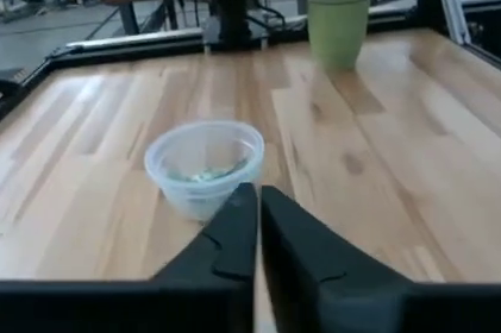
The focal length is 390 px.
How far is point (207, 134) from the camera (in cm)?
38.8
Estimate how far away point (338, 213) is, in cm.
33.4
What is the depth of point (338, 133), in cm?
44.1
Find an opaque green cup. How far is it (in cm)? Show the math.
Position in the image: (338, 6)
Endpoints: (308, 29), (365, 29)
Apparent span = 365 − 308 = 57 px
Real span ≈ 8.3 cm
Depth = focal length × real span / apparent span = 390 × 8.3 / 57 = 56.8 cm
